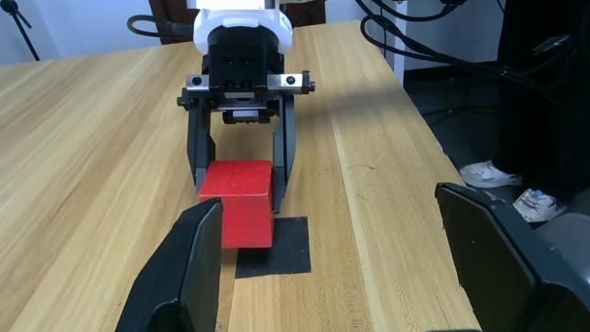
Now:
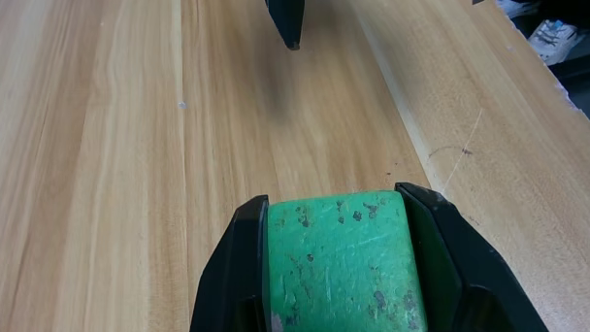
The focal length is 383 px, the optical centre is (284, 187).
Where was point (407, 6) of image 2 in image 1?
[359, 102]
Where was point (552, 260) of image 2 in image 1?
[406, 219]
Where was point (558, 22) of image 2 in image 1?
[538, 192]
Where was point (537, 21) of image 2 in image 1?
[522, 190]
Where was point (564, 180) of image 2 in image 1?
[426, 184]
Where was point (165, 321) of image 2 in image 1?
[151, 230]
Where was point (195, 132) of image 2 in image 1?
hidden
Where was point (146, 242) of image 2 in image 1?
[153, 193]
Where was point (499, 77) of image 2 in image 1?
[403, 137]
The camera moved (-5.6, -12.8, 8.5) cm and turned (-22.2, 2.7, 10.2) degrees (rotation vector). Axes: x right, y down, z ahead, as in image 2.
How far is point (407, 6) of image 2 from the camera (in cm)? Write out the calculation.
Match in image 1: (359, 102)
Lens distortion: small
Without the rotation = (359, 102) rotated by (22.2, -2.7, -10.2) degrees = (319, -90)
Shift in y = -90 - 6 = -96 px
Pixels from centre = -90 - 187 = -277 px
Depth = (focal length * move down - pixels from centre * move ahead) / shift = (383 * (-12.8) - (-277) * 8.5) / (-96) = (-4902.4 - (-2354.5)) / (-96) = -2547.9 / (-96) = 26.5 cm
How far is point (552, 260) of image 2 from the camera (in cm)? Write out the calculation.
Match in image 1: (406, 219)
Lens distortion: small
Without the rotation = (406, 219) rotated by (22.2, -2.7, -10.2) degrees = (383, 46)
Shift in y = 46 - 260 = -214 px
Pixels from centre = 46 - 187 = -141 px
Depth = (focal length * move down - pixels from centre * move ahead) / shift = (383 * (-12.8) - (-141) * 8.5) / (-214) = (-4902.4 - (-1198.5)) / (-214) = -3703.9 / (-214) = 17.3 cm
